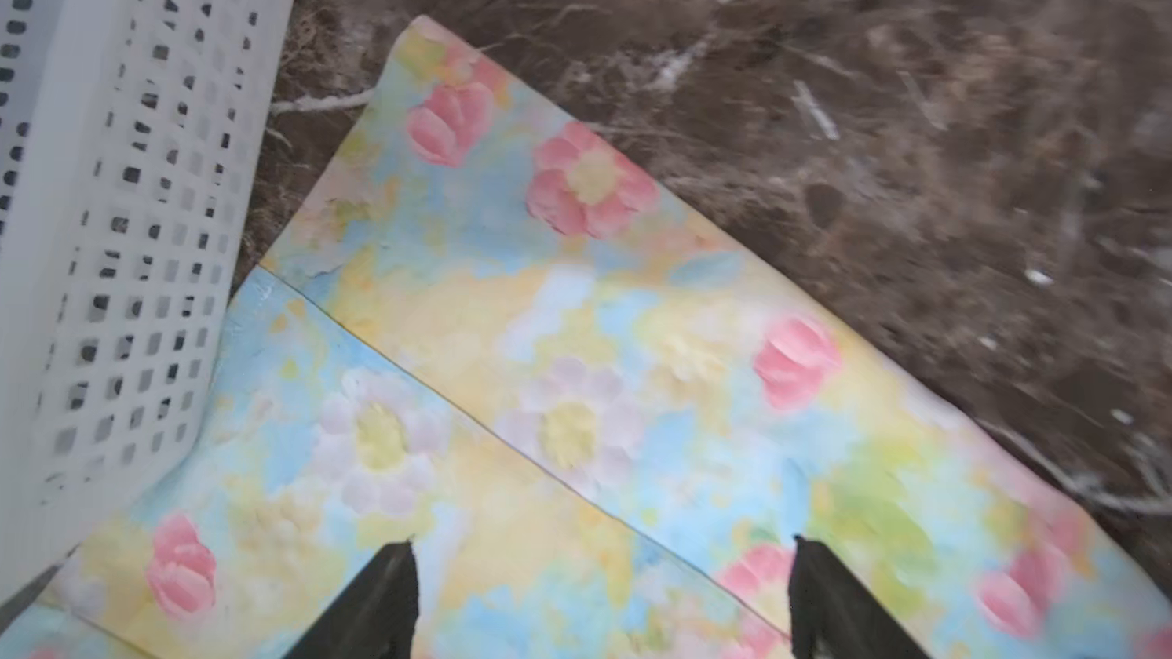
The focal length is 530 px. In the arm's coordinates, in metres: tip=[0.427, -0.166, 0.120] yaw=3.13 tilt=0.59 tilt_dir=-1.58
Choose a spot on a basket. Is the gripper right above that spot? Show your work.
Basket: pixel (97, 132)
Spot straight below the gripper: (601, 451)
Offset right in the image ~ -0.126 m
Offset up in the image ~ 0.088 m
Image right, in the arm's axes = (cos(yaw), sin(yaw)) = (cos(3.13), sin(3.13)) = (-1.000, 0.012)
Image up, in the arm's axes = (-sin(yaw), cos(yaw)) = (-0.012, -1.000)
Move = offset right * image right + offset up * image up = -0.126 * (-1.000, 0.012) + 0.088 * (-0.012, -1.000) = (0.125, -0.090) m
New position = tip + move = (0.427, -0.166) + (0.125, -0.090) = (0.552, -0.256) m
Length of the move = sqrt(0.125**2 + (-0.090)**2) = 0.154 m
Lined up (within 0.02 m)? 0.154 >= 0.02, so no
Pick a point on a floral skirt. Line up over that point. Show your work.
Floral skirt: pixel (588, 328)
Spot straight below the gripper: (601, 451)
Offset right in the image ~ -0.004 m
Offset up in the image ~ 0.043 m
Image right, in the arm's axes = (cos(yaw), sin(yaw)) = (cos(3.13), sin(3.13)) = (-1.000, 0.012)
Image up, in the arm's axes = (-sin(yaw), cos(yaw)) = (-0.012, -1.000)
Move = offset right * image right + offset up * image up = -0.004 * (-1.000, 0.012) + 0.043 * (-0.012, -1.000) = (0.003, -0.043) m
New position = tip + move = (0.427, -0.166) + (0.003, -0.043) = (0.430, -0.209) m
Length of the move = sqrt(0.003**2 + (-0.043)**2) = 0.043 m
Lined up already (within 0.02 m)? 0.043 >= 0.02, so no
